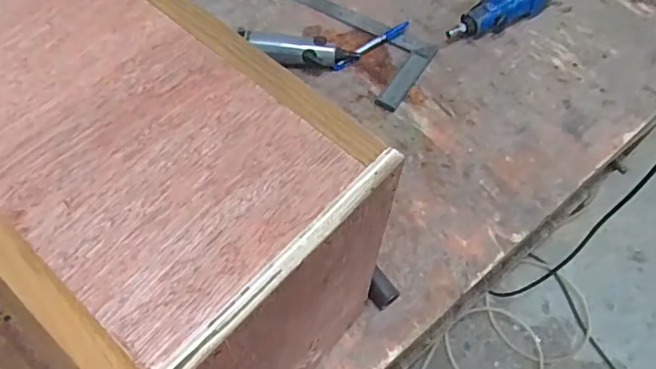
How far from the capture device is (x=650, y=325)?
131.2 centimetres

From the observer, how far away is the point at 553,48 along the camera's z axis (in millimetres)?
779

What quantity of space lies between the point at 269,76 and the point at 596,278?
1.279 meters

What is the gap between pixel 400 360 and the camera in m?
0.998

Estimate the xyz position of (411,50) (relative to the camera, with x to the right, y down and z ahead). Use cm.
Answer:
(11.9, -19.2, 76.2)

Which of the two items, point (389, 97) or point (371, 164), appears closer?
point (371, 164)

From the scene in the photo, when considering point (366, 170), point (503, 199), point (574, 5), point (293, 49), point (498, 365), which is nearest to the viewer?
point (366, 170)

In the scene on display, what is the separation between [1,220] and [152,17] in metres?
0.163

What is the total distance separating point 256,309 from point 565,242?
1.201 m

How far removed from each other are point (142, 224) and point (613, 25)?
77.0cm

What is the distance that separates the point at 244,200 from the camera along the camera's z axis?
29.5 cm

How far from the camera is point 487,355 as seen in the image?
1.281 m

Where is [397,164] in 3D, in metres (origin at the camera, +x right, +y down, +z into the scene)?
(0.041, -0.012, 0.314)

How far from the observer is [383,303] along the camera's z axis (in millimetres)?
581

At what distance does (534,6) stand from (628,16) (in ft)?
0.486

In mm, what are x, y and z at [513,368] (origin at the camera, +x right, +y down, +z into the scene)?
(442, 439, 1270)

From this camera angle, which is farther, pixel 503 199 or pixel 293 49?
pixel 293 49

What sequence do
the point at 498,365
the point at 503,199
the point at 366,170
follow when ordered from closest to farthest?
the point at 366,170 < the point at 503,199 < the point at 498,365

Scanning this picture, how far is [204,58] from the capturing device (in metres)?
0.346

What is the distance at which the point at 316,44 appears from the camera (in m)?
0.731

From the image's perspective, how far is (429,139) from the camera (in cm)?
69.5

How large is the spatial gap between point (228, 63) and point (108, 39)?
84 mm

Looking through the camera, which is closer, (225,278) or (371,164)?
(225,278)
